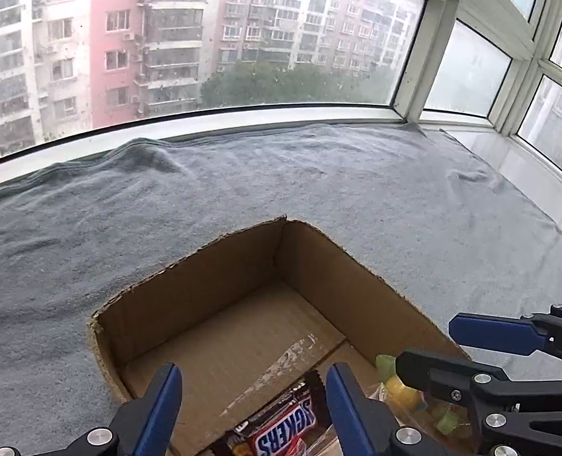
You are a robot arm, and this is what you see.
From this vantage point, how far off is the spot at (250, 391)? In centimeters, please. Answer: About 20.5 centimeters.
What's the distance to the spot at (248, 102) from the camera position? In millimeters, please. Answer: I'd estimate 531 millimeters.
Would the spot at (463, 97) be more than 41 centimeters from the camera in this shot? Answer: yep
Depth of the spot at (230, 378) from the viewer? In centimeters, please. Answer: Somewhere near 20.8 centimeters.
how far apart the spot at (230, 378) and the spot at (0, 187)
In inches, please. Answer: ~13.8 inches
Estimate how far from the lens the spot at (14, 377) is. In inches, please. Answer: 6.7 inches or so.
